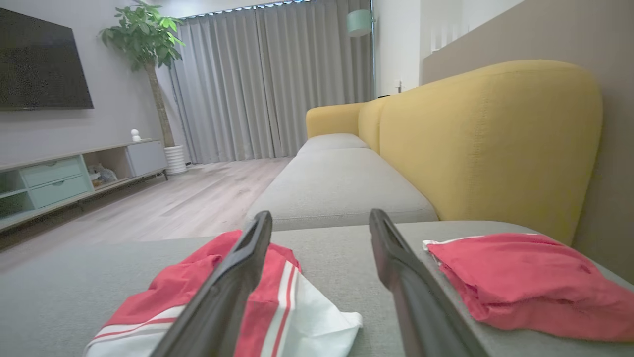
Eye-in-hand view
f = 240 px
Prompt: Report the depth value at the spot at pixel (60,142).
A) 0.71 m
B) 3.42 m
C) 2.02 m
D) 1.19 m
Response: C)

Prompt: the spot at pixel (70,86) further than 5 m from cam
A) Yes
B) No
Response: B)

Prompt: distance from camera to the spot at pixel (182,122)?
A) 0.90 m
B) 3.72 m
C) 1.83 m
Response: B)

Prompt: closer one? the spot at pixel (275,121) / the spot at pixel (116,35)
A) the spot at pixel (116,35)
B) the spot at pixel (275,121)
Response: A)

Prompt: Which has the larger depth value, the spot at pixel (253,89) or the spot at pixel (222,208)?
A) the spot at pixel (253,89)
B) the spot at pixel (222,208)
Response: A)

